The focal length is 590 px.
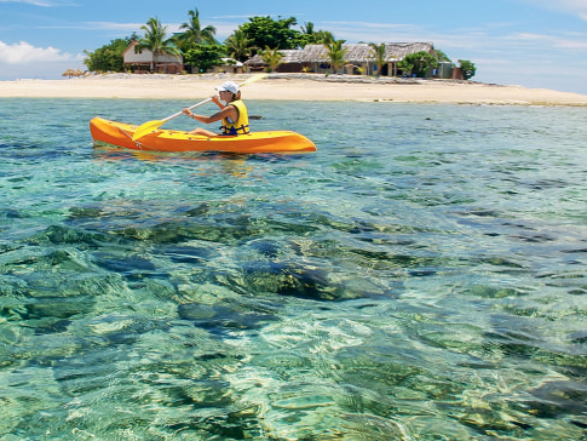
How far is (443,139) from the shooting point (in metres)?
17.6

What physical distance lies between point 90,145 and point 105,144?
0.94 meters

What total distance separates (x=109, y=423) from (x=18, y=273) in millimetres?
2395

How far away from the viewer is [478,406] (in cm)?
309

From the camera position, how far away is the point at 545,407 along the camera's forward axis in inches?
123

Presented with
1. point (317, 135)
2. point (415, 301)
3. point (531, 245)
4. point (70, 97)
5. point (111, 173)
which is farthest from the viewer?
point (70, 97)

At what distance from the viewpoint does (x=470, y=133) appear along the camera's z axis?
19.9 meters

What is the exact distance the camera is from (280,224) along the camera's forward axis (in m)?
6.63

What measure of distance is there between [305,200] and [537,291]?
3731 millimetres

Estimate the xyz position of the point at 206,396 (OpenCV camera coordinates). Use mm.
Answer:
(-444, 872, 2981)

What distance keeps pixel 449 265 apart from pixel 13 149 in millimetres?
10735

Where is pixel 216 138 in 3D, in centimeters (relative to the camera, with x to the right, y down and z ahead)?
(-158, -166, 1177)

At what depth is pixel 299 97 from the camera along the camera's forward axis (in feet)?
138

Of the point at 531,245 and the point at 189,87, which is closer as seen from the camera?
the point at 531,245

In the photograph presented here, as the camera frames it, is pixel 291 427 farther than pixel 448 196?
No

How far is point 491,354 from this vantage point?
145 inches

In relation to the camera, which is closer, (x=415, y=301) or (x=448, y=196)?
(x=415, y=301)

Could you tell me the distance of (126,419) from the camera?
272 cm

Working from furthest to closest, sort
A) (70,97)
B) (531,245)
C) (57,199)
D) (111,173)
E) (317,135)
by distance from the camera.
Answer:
1. (70,97)
2. (317,135)
3. (111,173)
4. (57,199)
5. (531,245)

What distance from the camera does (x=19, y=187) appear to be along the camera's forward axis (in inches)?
327

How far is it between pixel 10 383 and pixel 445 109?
34372mm

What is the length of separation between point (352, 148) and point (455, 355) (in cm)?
1138

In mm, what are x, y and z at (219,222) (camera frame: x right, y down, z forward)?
(-842, 16, 6605)
